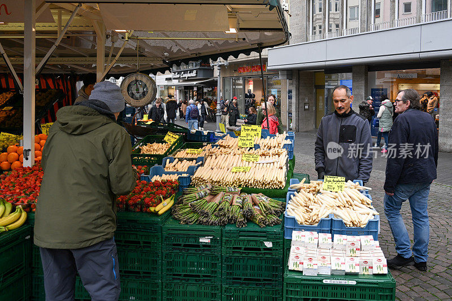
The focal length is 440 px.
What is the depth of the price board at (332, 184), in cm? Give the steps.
Edge pixels: (322, 183), (344, 183)
True size ≈ 22.7 cm
Size in pixels = 344 - 322 = 22 px
Depth = focal length × true size / size in pixels = 440 × 22.7 / 22 = 454.0 cm
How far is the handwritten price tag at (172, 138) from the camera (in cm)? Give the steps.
Edge pixels: (165, 135), (176, 141)
True size ≈ 22.1 cm
Size in pixels = √((176 - 165)² + (141 - 135)²) = 13 px
Depth = focal length × true size / size in pixels = 440 × 22.1 / 13 = 748.0 cm
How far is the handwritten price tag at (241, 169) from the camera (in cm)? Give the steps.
Edge pixels: (231, 169), (249, 169)
True size ≈ 23.2 cm
Size in pixels = 249 - 231 = 18 px
Depth = focal length × true size / size in pixels = 440 × 23.2 / 18 = 567.1 cm
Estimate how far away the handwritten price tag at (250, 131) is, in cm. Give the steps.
Edge pixels: (240, 130), (261, 131)
True size ≈ 37.2 cm
Size in pixels = √((261 - 240)² + (131 - 130)²) = 21 px
Depth = focal length × true size / size in pixels = 440 × 37.2 / 21 = 779.4 cm
